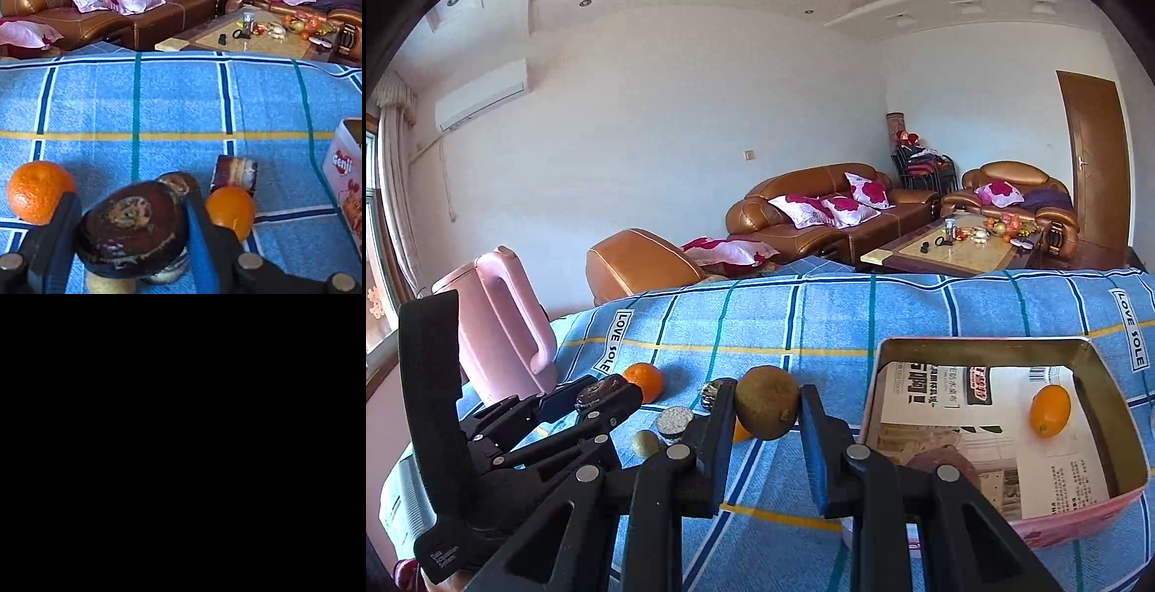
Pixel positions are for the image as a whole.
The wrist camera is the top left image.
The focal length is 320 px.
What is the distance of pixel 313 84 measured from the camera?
0.292 meters

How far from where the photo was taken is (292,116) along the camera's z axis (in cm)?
27.8

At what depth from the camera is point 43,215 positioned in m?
0.187

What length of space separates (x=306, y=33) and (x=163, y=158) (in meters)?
1.771

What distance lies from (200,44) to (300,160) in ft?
4.302

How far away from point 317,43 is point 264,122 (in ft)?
5.373

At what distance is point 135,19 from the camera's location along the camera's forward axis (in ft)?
6.699

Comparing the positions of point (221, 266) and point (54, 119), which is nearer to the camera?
point (221, 266)

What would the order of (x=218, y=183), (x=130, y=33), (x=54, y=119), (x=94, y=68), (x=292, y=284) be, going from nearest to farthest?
1. (x=292, y=284)
2. (x=218, y=183)
3. (x=54, y=119)
4. (x=94, y=68)
5. (x=130, y=33)

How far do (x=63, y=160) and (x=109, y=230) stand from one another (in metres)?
0.156

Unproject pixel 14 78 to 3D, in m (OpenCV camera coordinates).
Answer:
(-0.152, -0.062, 0.260)

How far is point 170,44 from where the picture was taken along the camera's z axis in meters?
1.480

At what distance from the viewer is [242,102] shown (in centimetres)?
27.7

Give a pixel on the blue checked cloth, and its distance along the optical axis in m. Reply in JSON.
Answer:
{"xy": [87, 119], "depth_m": 0.254}

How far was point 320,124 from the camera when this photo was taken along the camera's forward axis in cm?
28.0

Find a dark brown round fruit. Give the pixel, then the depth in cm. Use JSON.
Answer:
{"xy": [132, 231], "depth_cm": 9.9}

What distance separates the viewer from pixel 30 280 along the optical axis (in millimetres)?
70

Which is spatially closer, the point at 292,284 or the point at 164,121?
the point at 292,284

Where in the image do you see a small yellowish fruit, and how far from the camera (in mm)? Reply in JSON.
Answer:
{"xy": [108, 291], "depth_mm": 151}

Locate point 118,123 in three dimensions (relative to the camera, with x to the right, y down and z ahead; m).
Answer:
(-0.051, -0.019, 0.257)
